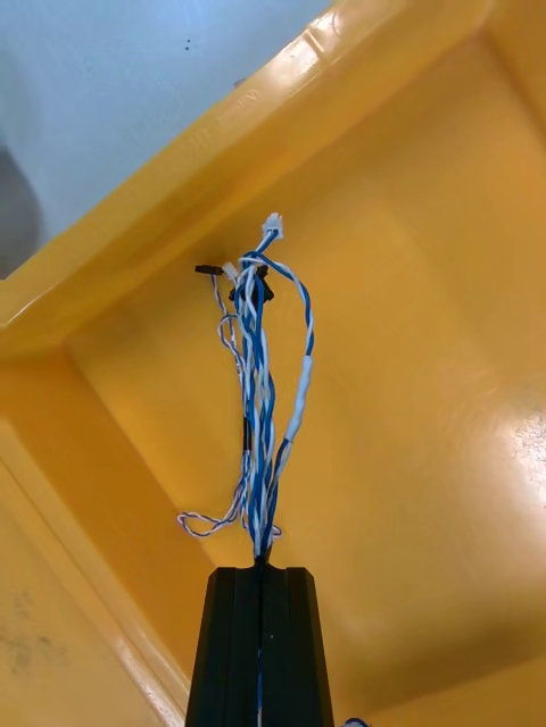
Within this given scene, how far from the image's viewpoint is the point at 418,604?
257mm

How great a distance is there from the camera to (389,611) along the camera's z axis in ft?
0.857

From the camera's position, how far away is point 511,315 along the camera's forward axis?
0.216 m

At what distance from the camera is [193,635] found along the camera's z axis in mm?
237

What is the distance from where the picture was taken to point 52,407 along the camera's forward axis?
0.238 meters

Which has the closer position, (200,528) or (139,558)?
(139,558)

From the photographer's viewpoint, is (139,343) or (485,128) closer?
(485,128)

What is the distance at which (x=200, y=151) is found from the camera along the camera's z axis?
165 mm

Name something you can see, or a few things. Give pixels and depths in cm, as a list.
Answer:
- yellow bin [432, 375]: 22.9 cm

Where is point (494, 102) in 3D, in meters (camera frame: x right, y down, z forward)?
(0.104, -0.118, 0.201)

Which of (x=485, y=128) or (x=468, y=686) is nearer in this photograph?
(x=485, y=128)

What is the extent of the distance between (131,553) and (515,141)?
0.895 feet

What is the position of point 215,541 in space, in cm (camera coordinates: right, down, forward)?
(-2.9, 10.9, 27.3)

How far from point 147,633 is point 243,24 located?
299 millimetres

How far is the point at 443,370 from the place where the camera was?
0.746 ft

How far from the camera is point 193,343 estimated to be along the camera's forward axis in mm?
250

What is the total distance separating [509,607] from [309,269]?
8.52 inches

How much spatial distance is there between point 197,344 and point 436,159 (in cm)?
15.1
